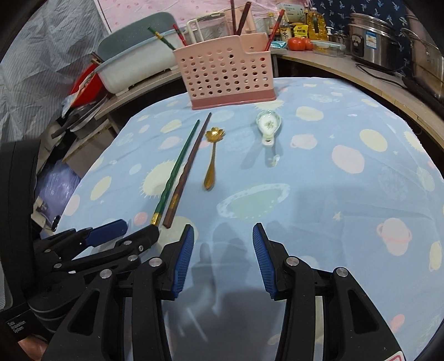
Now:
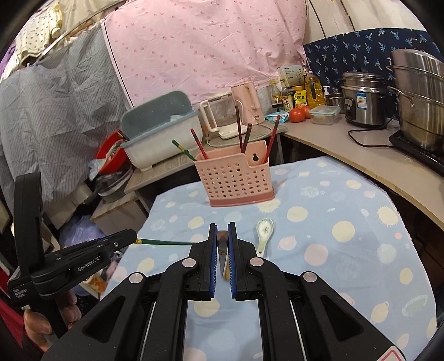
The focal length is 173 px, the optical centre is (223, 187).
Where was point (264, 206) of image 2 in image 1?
[264, 104]
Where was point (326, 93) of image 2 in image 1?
[329, 33]
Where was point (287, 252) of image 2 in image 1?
[305, 151]
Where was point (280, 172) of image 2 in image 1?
[280, 82]
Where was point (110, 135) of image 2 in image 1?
[86, 69]
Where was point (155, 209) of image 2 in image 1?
[125, 127]
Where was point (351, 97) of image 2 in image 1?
[359, 34]
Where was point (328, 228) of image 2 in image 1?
[354, 133]
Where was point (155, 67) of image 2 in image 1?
out of view
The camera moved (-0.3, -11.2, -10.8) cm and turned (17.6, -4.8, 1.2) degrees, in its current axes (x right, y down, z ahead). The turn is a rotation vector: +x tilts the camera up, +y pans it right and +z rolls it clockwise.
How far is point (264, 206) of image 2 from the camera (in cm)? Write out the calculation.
Match in image 1: (264, 104)
Lens distortion: too large to triangulate
Estimated depth ≈ 43.2 cm
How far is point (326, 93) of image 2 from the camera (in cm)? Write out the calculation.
Match in image 1: (329, 33)
Lens distortion: too large to triangulate
Estimated depth ≈ 88.6 cm
